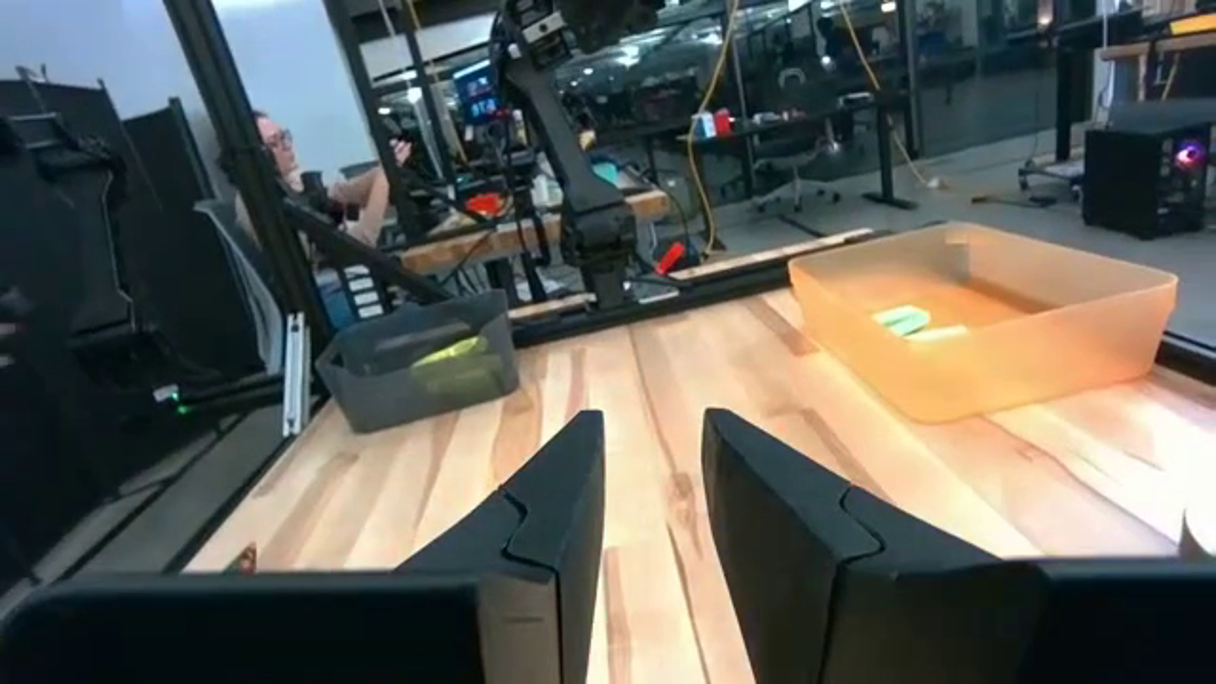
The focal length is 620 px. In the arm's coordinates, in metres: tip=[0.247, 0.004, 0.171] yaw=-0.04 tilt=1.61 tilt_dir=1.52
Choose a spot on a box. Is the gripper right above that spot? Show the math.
Box: pixel (1045, 341)
Spot straight below the gripper: below the image
Error right in the image ~ 0.248 m
Error up in the image ~ 0.282 m
Image right, in the arm's axes = (cos(yaw), sin(yaw)) = (cos(-0.04), sin(-0.04)) = (0.999, -0.040)
Image up, in the arm's axes = (-sin(yaw), cos(yaw)) = (0.040, 0.999)
Move = error right * image right + error up * image up = 0.248 * (0.999, -0.040) + 0.282 * (0.040, 0.999) = (0.259, 0.272) m
New position = tip + move = (0.247, 0.004) + (0.259, 0.272) = (0.506, 0.276) m
Length of the move = sqrt(0.259**2 + 0.272**2) = 0.376 m
Lined up (within 0.02 m)? 0.376 >= 0.02, so no
